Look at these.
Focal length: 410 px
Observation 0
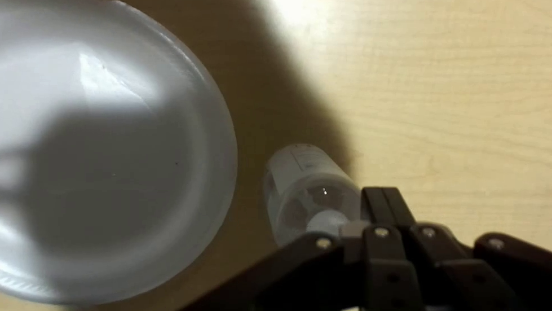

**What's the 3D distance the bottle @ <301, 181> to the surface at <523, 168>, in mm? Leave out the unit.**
241

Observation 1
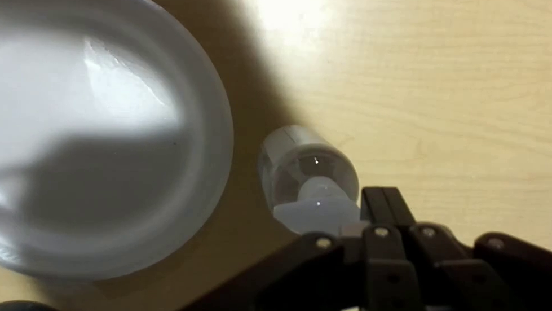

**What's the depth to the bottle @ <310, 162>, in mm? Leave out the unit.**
241

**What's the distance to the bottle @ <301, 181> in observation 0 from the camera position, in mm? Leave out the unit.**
232

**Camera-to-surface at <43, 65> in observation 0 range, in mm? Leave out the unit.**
280

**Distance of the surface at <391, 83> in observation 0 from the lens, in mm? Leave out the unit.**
321

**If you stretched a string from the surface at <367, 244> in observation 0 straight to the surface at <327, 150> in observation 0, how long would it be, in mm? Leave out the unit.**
211

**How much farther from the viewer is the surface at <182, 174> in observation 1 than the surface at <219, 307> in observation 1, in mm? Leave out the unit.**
235

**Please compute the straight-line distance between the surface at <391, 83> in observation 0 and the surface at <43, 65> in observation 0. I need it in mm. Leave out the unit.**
243

